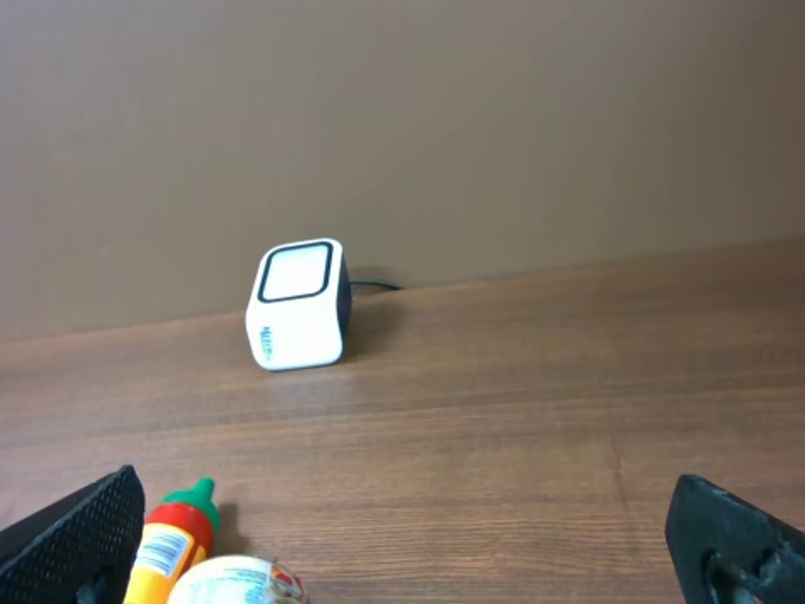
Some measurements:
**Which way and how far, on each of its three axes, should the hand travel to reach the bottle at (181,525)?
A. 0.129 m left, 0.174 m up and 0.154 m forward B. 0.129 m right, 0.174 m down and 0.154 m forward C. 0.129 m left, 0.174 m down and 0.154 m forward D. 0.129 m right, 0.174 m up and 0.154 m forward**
C

